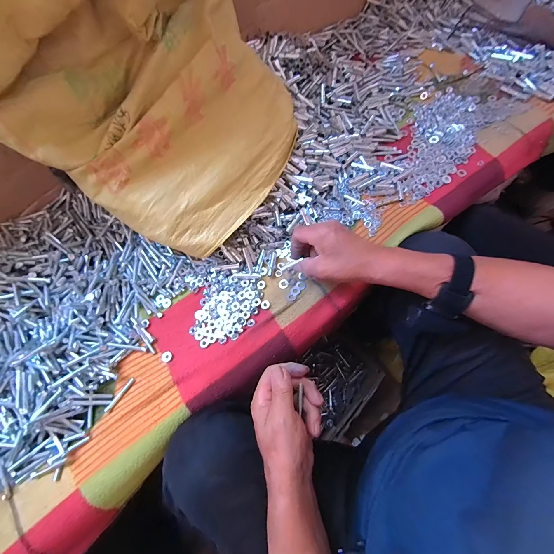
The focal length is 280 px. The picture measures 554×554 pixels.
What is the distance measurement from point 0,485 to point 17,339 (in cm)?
20.0

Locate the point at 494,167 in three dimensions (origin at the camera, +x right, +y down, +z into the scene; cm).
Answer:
(40.1, -20.2, 50.9)

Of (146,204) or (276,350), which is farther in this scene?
(276,350)

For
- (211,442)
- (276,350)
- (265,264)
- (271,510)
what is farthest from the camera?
(265,264)

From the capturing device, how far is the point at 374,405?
767 millimetres

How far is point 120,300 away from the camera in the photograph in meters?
0.472

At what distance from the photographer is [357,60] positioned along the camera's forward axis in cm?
62.6

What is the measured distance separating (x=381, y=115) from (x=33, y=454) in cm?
82.7

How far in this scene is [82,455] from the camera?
0.400m

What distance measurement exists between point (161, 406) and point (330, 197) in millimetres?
453

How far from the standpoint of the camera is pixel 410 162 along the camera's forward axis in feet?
1.754

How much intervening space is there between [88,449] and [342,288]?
0.453m

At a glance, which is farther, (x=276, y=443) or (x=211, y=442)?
(x=211, y=442)

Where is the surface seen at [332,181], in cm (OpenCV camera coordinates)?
(10.5, -18.1, 52.1)

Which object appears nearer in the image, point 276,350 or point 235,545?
point 235,545

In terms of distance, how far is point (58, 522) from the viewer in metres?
0.376

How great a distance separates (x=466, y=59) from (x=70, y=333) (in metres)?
0.977

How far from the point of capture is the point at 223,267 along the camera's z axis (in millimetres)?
469

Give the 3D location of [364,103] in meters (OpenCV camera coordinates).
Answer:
(0.176, -0.350, 0.556)

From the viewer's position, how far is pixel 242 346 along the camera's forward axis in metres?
0.431

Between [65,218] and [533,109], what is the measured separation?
0.935m

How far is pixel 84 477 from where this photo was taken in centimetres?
39.0

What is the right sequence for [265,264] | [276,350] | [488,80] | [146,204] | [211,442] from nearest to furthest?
[211,442], [146,204], [276,350], [265,264], [488,80]
